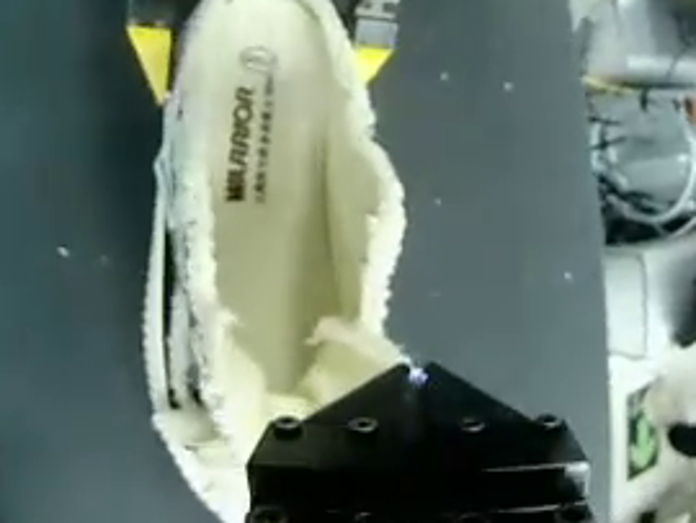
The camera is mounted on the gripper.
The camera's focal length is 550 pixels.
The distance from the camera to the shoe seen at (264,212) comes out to 0.241 metres.
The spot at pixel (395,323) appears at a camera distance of 0.292 metres.
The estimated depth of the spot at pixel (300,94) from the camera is 0.238 metres.
